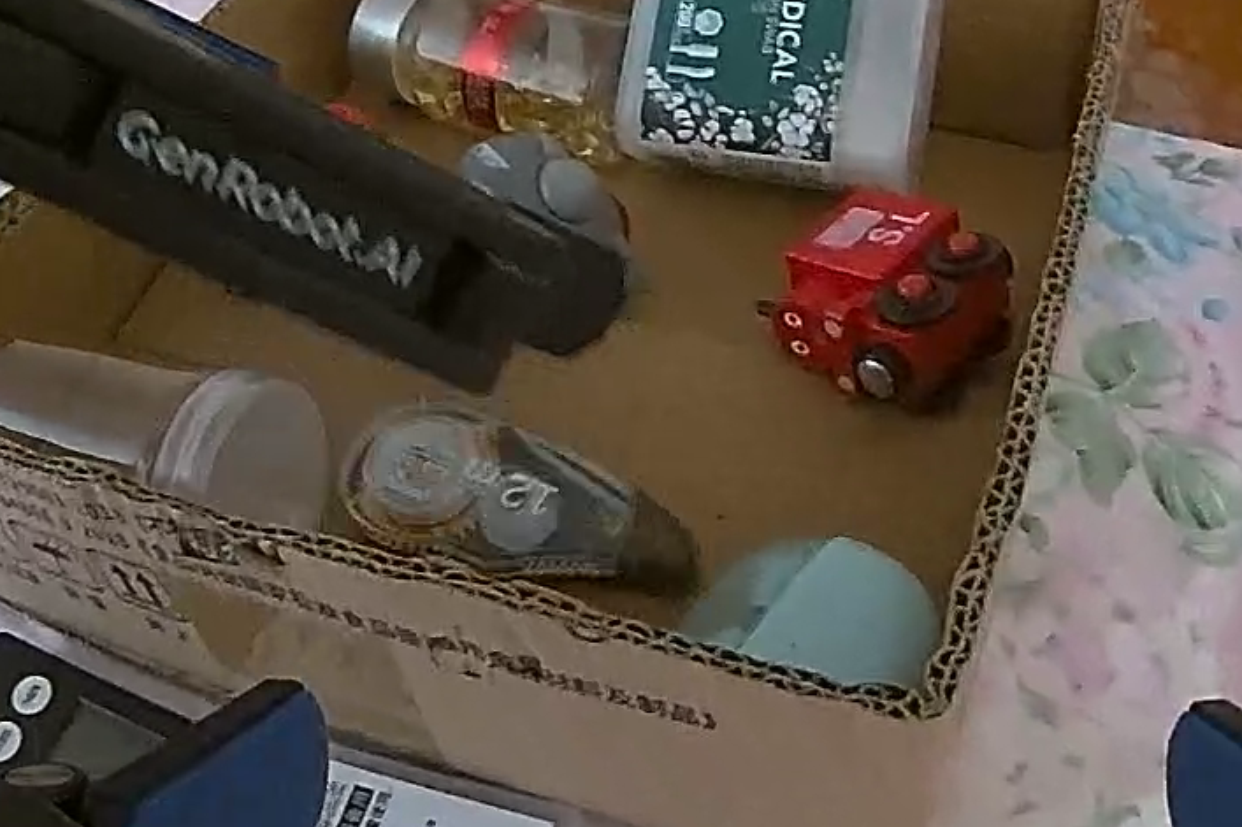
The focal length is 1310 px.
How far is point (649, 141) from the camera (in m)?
0.355
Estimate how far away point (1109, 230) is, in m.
0.381
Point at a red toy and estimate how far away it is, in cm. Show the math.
Position in the image: (898, 299)
Edge pixels: (807, 236), (977, 357)
Size in the image = √((977 − 807)² + (357 − 236)²) = 209 px
True size ≈ 5.1 cm
Depth = focal length × true size / size in the image = 1310 × 5.1 / 209 = 32.0 cm
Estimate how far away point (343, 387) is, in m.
0.320
